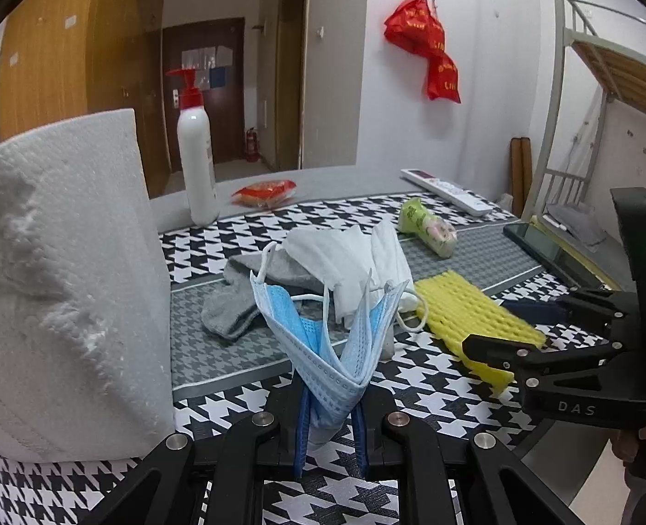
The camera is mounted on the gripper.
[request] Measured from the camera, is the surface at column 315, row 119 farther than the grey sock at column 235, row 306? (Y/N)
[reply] Y
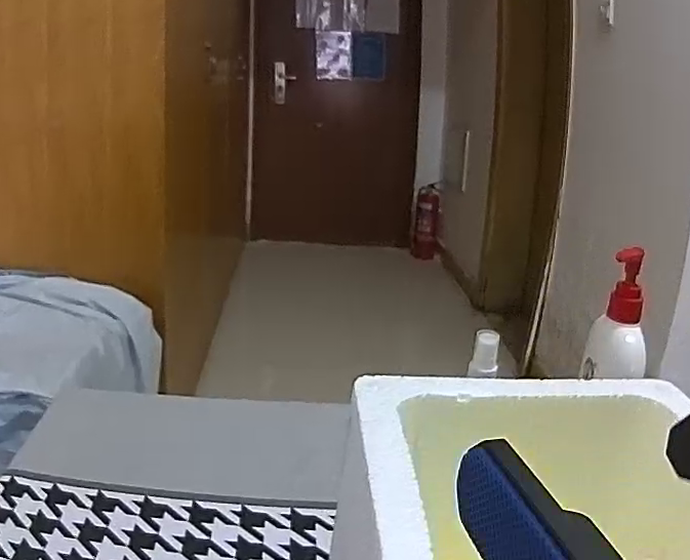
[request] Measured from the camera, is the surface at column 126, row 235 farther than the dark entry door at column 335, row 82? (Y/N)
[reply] N
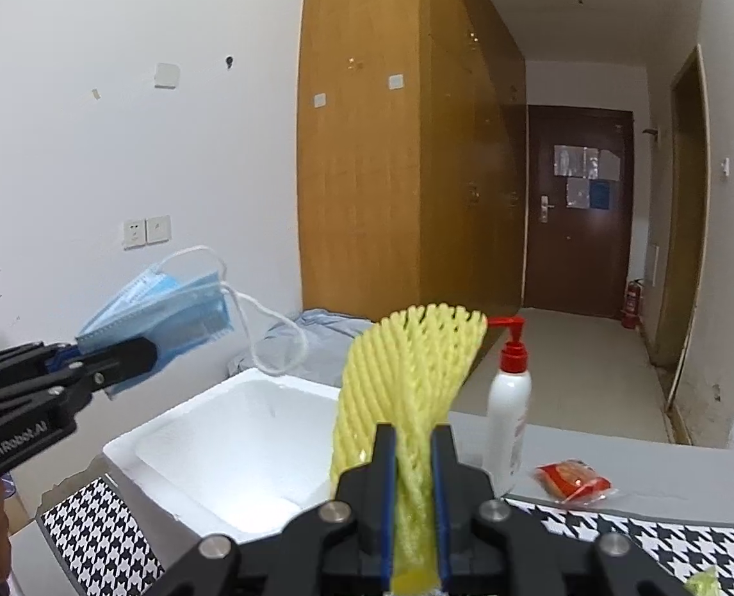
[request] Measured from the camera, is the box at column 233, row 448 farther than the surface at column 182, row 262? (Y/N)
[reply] N
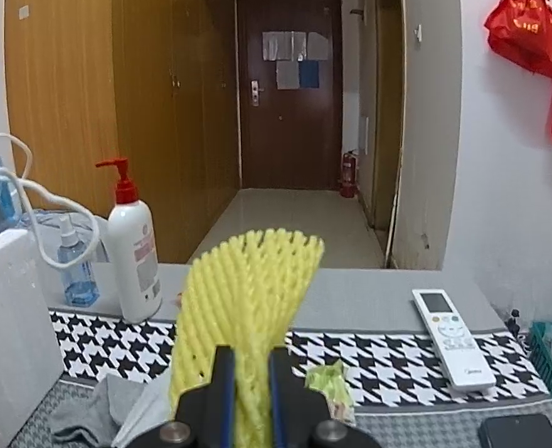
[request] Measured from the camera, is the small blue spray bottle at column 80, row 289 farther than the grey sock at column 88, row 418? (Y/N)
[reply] Y
